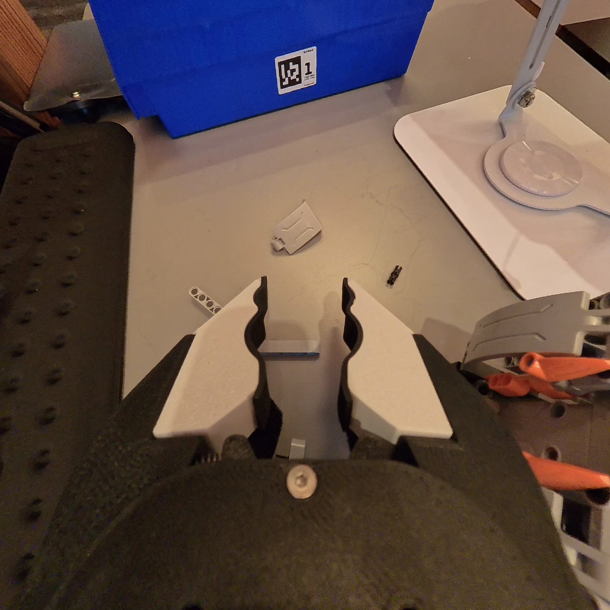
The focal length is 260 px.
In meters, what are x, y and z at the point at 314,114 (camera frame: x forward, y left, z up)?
(0.267, -0.010, 0.199)

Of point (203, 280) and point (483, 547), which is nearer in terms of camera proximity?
point (483, 547)

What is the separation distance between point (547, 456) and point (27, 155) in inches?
15.70

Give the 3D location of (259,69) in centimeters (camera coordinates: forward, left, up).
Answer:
(22.9, 4.1, 21.1)

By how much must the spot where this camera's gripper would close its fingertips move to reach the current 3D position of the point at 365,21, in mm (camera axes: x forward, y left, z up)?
(73, -53, 235)

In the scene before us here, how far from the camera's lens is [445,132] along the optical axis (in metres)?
0.24

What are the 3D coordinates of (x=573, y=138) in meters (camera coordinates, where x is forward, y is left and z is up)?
(0.234, -0.246, 0.152)

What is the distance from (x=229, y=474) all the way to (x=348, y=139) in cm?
28.5

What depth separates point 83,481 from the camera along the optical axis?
53mm

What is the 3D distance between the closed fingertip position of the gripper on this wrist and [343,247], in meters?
0.07

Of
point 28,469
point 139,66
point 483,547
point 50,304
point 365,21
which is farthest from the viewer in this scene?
point 365,21

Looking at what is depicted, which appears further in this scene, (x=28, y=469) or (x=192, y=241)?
(x=192, y=241)

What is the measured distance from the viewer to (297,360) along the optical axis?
170 mm

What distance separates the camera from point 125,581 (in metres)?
0.04

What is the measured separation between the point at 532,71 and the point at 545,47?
0.65 inches

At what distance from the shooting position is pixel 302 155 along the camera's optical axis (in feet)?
0.80

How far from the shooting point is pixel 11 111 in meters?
0.30

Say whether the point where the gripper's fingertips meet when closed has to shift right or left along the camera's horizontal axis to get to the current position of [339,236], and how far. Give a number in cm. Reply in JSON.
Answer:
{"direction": "right", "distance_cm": 2.7}

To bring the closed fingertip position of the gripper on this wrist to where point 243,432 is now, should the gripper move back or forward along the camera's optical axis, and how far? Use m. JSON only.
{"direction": "back", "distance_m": 0.082}

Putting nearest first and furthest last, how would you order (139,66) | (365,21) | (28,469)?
(28,469) → (139,66) → (365,21)

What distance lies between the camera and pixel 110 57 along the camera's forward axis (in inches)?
7.41

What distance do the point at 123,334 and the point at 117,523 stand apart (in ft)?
0.54

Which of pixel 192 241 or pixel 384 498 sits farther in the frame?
pixel 192 241

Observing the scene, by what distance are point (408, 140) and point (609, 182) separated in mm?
165

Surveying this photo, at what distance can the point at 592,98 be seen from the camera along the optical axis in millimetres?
262

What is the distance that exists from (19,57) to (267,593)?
0.70m

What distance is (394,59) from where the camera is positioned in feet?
0.87
